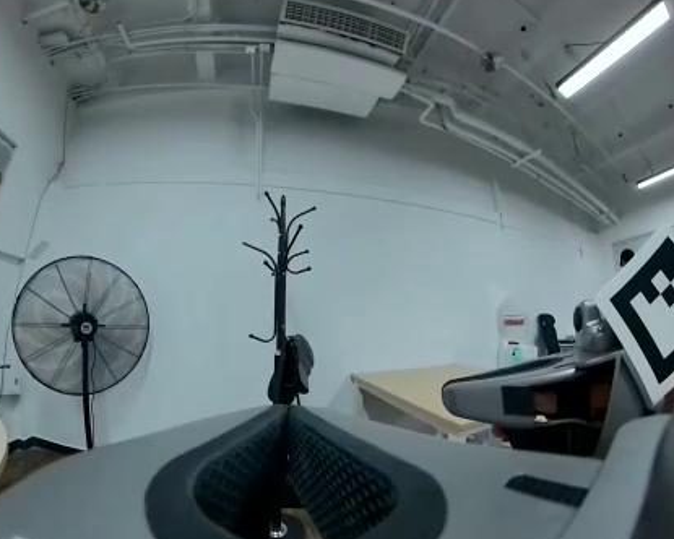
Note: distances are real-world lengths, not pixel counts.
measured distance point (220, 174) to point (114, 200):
0.88 m.
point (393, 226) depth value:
2.18 m.
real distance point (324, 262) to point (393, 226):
0.74 m.
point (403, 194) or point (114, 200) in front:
Point (114, 200).
